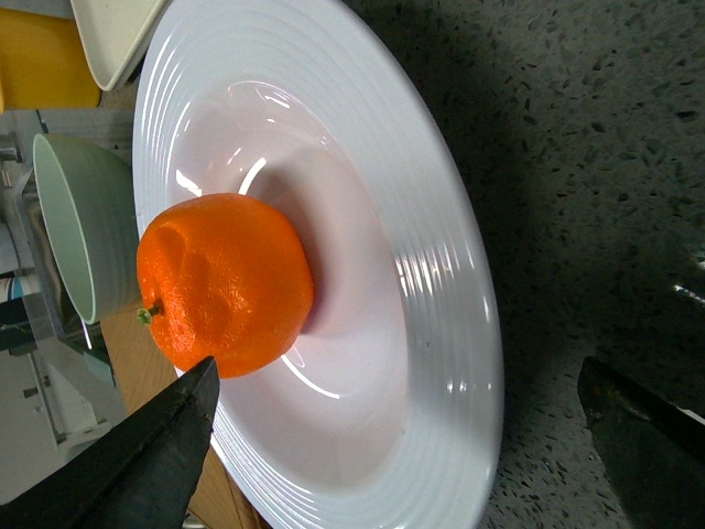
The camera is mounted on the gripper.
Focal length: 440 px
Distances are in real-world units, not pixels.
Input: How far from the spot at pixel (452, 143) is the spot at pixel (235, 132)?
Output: 10 centimeters.
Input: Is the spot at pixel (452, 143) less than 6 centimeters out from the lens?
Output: No.
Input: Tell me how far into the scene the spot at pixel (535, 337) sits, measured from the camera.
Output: 12 centimeters.
